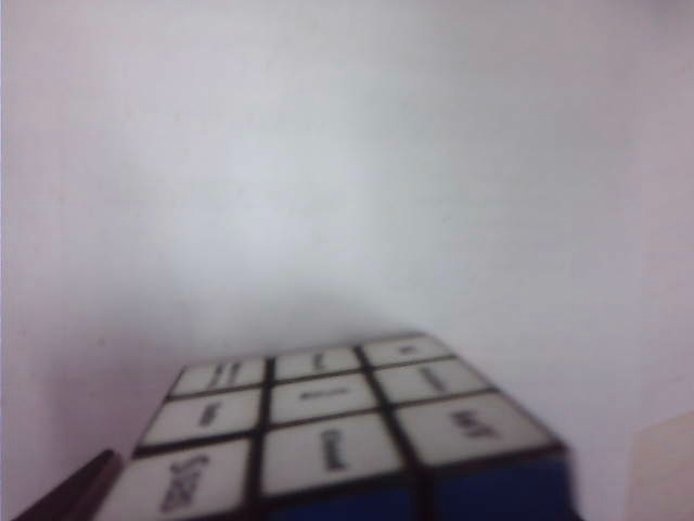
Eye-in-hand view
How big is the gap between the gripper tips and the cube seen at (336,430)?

Around 3.2 cm to the cube seen at (336,430).

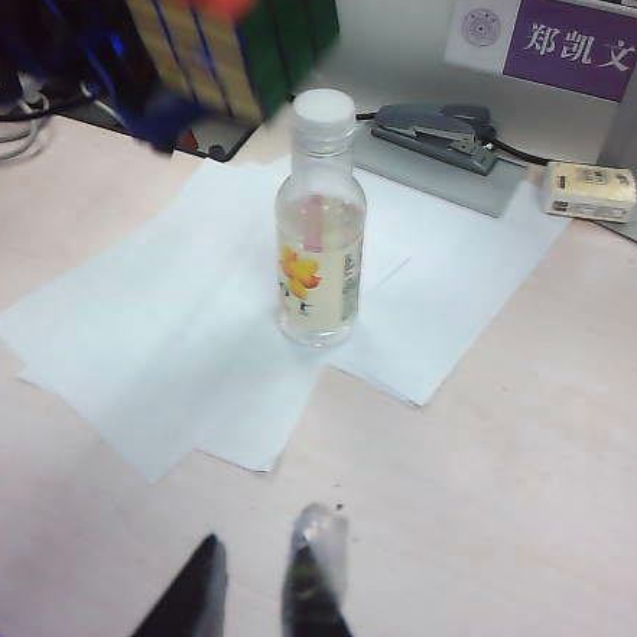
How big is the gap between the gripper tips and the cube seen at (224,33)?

Around 18.9 cm to the cube seen at (224,33).

